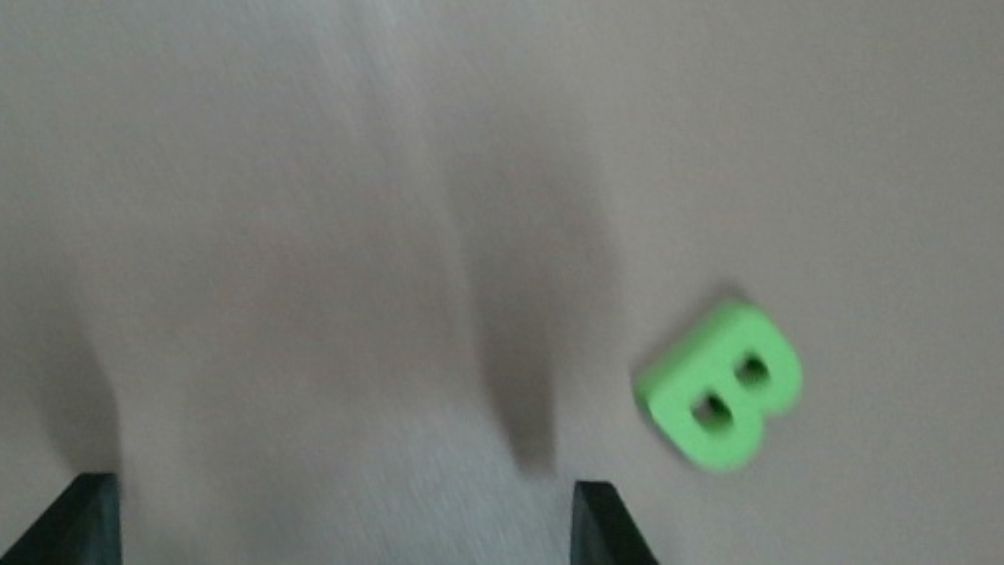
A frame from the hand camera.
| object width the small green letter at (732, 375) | 32mm |
